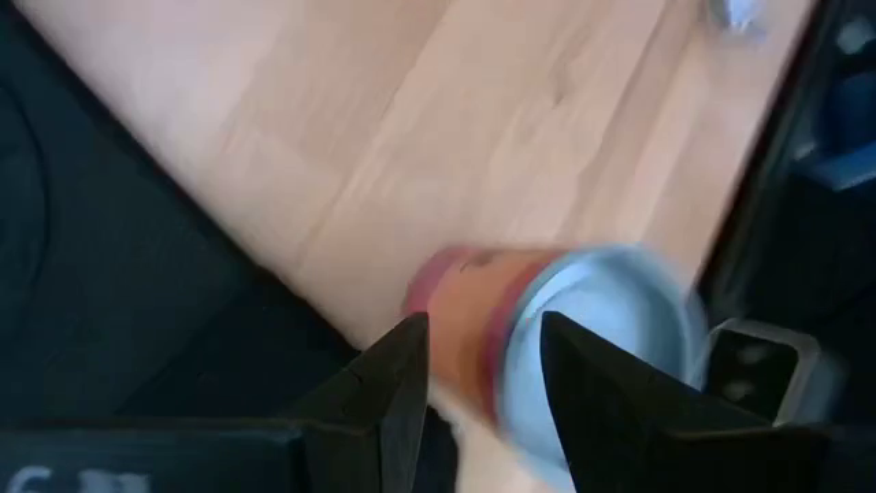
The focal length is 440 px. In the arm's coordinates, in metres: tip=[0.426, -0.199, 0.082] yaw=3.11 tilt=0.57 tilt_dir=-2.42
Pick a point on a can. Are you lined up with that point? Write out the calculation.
Can: at (466, 318)
Going straight down, the gripper lands at: (385, 304)
Offset right in the image ≈ 0.007 m
Offset up in the image ≈ -0.001 m
Image right, in the arm's axes = (cos(yaw), sin(yaw)) = (cos(3.11), sin(3.11)) = (-1.000, 0.032)
Image up, in the arm's axes = (-sin(yaw), cos(yaw)) = (-0.032, -1.000)
Move = offset right × image right + offset up × image up = 0.007 × (-1.000, 0.032) + (-0.001) × (-0.032, -1.000) = (-0.007, 0.001) m
Target = tip + move = (0.426, -0.199) + (-0.007, 0.001) = (0.419, -0.198) m
Distance to move = √((-0.007)² + 0.001²) = 0.007 m
Lined up (within 0.02 m)? 0.007 < 0.02, so yes
